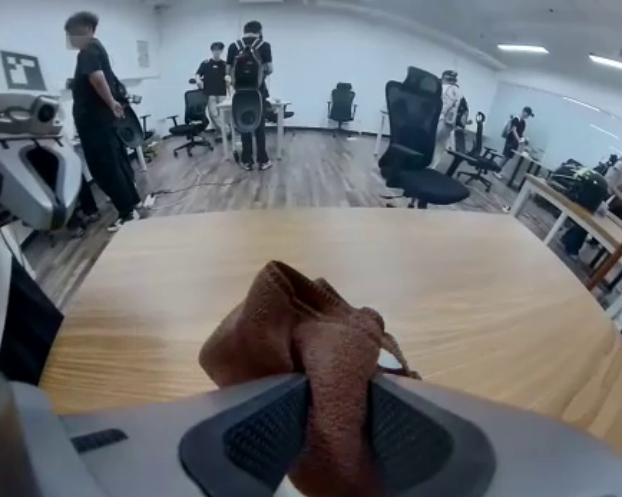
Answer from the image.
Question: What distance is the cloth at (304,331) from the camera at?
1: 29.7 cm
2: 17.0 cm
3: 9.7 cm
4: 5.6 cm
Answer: 3

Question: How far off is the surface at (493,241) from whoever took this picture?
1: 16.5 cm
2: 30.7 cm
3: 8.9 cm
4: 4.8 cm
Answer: 2

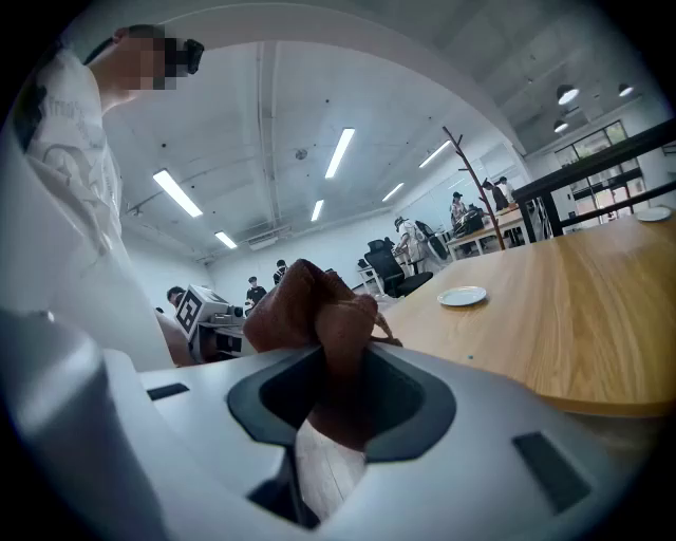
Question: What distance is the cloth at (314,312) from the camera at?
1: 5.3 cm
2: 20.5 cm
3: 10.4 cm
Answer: 3

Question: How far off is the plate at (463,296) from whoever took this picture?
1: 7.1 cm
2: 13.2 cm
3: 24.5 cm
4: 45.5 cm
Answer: 4

